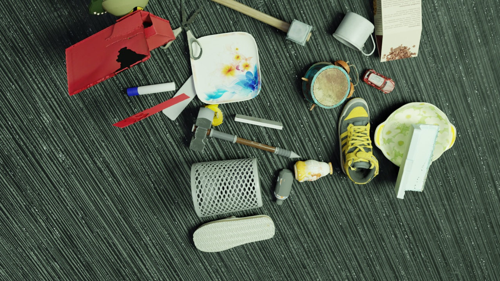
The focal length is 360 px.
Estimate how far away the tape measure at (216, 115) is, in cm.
102.8
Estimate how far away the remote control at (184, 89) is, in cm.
103.3
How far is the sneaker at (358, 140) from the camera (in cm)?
99.1
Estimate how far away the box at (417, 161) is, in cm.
96.3
